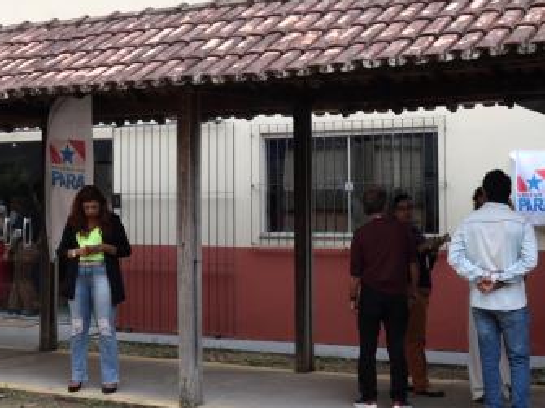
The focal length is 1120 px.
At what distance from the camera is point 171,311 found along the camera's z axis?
1406 centimetres

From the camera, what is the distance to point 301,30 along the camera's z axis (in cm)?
865

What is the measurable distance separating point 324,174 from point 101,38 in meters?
3.97

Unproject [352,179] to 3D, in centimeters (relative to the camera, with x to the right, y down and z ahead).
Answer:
(90, -29, 1278)

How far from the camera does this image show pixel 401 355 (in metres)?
8.77

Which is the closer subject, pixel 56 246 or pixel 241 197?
pixel 56 246

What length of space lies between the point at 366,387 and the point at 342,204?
13.4 ft

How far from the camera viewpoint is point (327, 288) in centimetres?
1291

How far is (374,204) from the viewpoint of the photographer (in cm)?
923

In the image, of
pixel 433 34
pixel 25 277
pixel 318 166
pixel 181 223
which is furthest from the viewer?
pixel 25 277

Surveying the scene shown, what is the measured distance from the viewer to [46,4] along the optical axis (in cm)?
1523

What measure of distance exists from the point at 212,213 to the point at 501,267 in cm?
618

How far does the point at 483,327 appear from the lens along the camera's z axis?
804 centimetres

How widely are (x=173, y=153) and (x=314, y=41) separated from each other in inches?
232

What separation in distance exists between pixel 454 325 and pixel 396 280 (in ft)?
12.2

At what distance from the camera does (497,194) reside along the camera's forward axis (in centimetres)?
803

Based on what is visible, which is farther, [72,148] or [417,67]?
[72,148]

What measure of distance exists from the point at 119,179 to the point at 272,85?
5.45 metres

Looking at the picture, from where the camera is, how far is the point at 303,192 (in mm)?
11237

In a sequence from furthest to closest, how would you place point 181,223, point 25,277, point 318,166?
point 25,277, point 318,166, point 181,223

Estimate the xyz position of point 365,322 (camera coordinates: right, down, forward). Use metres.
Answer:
(0.73, 0.93, 9.00)

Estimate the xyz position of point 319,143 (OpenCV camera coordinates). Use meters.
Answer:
(0.54, -0.70, 12.97)

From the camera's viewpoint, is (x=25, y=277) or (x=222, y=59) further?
(x=25, y=277)
